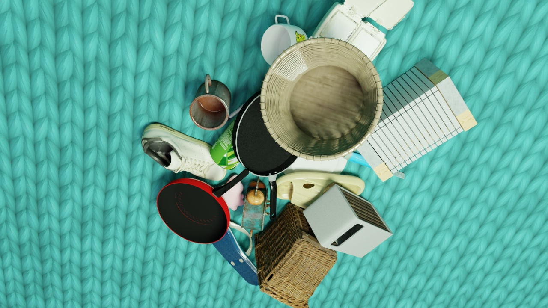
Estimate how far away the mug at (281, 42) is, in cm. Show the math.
Edge pixels: (263, 58), (303, 30)
True span parallel to the image plane ≈ 10.8 cm
Apparent span = √((303 − 263)² + (58 − 30)²) = 49 px
Focal length ≈ 390 px
Distance = focal length × true span / apparent span = 390 × 10.8 / 49 = 86.0 cm
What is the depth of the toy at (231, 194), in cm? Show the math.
Edge pixels: (234, 174), (234, 210)
True span parallel to the image plane ≈ 10.2 cm
Apparent span = 210 − 174 = 36 px
Distance = focal length × true span / apparent span = 390 × 10.2 / 36 = 110.5 cm
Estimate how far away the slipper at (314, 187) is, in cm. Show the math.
Edge pixels: (276, 190), (363, 190)
True span parallel to the image plane ≈ 23.8 cm
Apparent span = 363 − 276 = 87 px
Distance = focal length × true span / apparent span = 390 × 23.8 / 87 = 106.7 cm
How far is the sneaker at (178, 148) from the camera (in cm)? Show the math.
Edge pixels: (141, 137), (226, 172)
True span parallel to the image plane ≈ 23.8 cm
Apparent span = √((226 − 141)² + (172 − 137)²) = 92 px
Distance = focal length × true span / apparent span = 390 × 23.8 / 92 = 100.9 cm
